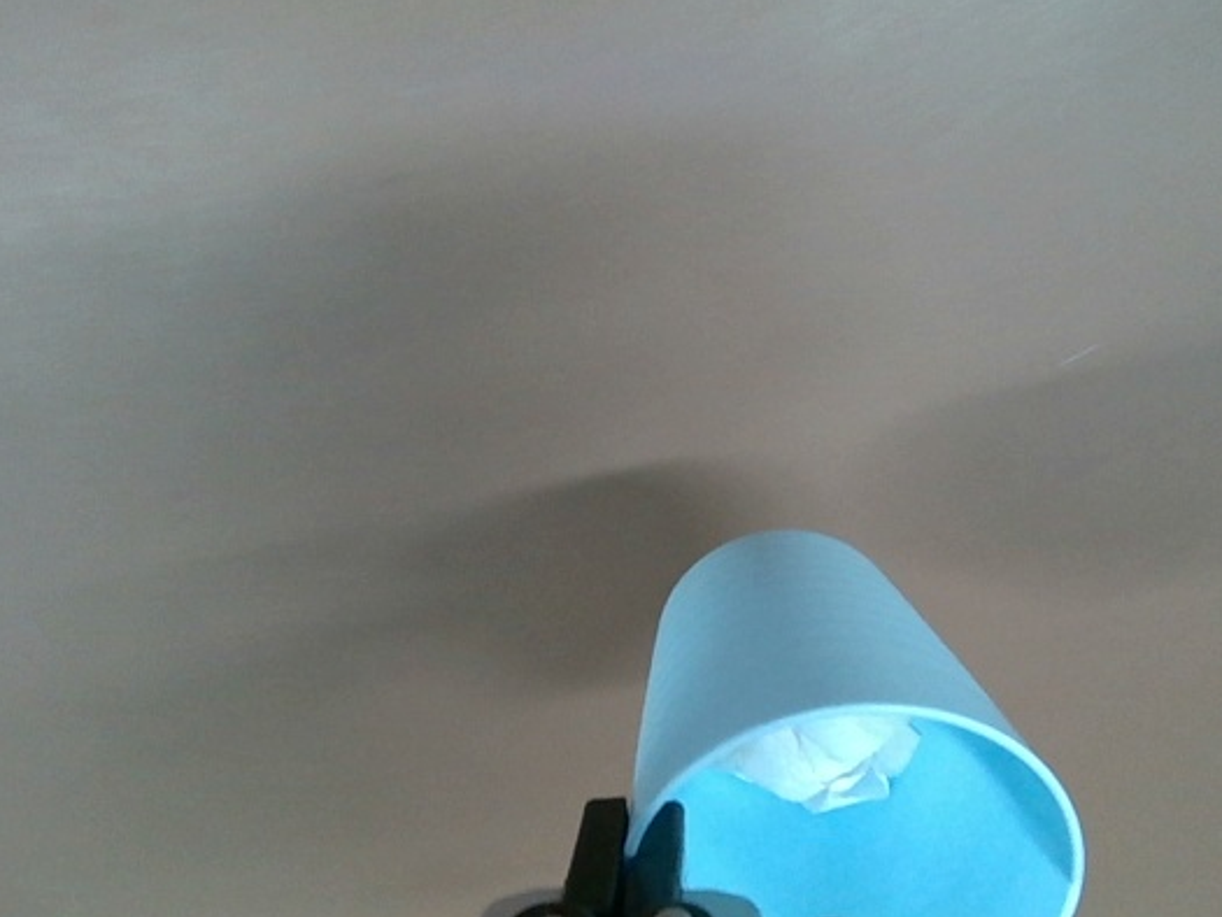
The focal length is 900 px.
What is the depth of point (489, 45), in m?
0.239
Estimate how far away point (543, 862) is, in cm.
37.0
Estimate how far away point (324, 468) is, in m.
0.293
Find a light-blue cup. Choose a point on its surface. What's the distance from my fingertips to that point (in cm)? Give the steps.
Where the fingertips would meet: pixel (635, 843), depth ≈ 16.4 cm
Light-blue cup: pixel (785, 629), depth ≈ 16.4 cm
Ahead = object depth - fingertip depth = 16.4 - 16.4 = 0.0 cm
Right of the fingertips ≈ 2.7 cm
Down from the fingertips ≈ -3.9 cm
Distance = √(ahead² + right² + down²) = √(0.0² + 2.7² + (-3.9)²) = 4.7 cm
